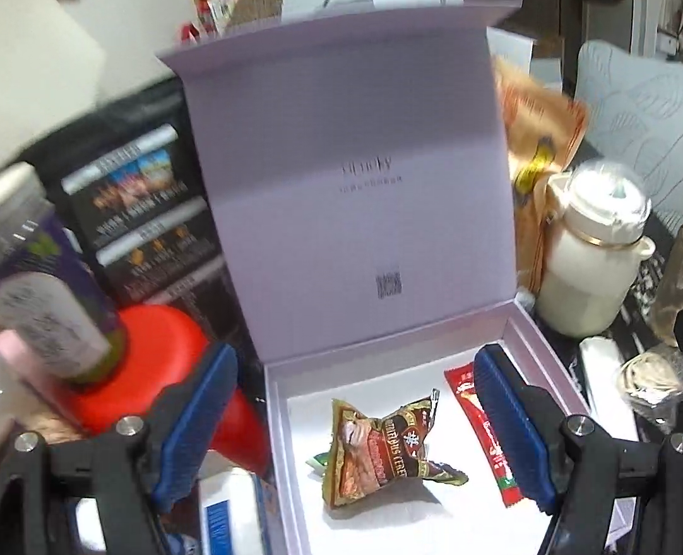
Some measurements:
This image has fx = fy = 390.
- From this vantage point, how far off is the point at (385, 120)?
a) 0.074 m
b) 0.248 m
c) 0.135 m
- b) 0.248 m
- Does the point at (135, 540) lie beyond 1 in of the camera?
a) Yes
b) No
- a) Yes
